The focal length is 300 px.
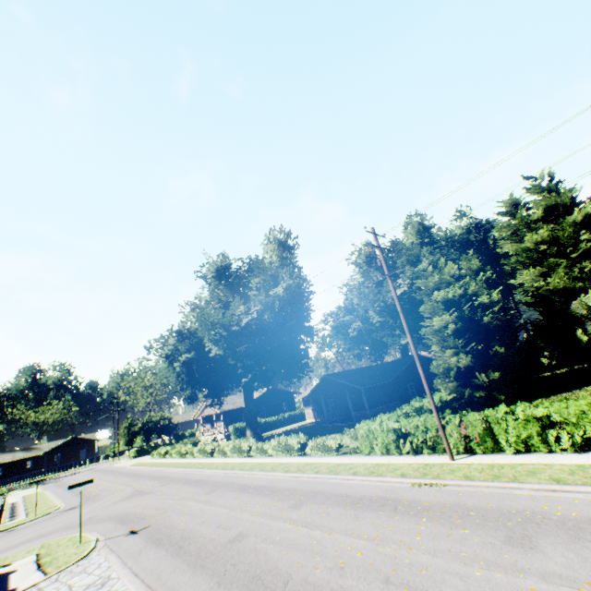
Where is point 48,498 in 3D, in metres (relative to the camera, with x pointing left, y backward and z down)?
(24.28, -29.05, 19.92)

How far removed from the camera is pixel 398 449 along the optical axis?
15.8m

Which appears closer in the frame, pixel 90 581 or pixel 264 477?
pixel 90 581

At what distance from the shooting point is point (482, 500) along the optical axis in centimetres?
909

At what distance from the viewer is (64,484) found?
3834 centimetres

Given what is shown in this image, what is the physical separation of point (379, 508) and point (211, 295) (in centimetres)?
2931

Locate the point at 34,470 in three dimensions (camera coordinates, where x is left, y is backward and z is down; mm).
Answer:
(59976, -67938, 40232)

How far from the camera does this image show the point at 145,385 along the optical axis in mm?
73500

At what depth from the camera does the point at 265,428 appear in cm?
4650

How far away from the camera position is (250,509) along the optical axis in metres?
13.0

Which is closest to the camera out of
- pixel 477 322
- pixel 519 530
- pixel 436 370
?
pixel 519 530

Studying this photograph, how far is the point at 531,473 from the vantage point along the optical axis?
9883 millimetres

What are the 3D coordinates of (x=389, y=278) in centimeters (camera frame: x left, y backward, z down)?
(-492, -1552, -90)

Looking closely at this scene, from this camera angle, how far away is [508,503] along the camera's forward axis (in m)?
8.53

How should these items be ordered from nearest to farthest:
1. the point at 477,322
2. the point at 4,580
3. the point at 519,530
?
1. the point at 519,530
2. the point at 4,580
3. the point at 477,322

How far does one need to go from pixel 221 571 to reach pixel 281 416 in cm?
4218

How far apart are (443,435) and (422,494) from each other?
3569 mm

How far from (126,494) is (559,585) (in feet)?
87.2

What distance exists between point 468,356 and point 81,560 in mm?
25607

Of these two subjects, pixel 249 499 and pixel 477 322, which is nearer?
pixel 249 499

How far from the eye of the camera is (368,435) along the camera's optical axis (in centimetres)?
1698

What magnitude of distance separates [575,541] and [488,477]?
4159 mm

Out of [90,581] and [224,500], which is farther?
[224,500]
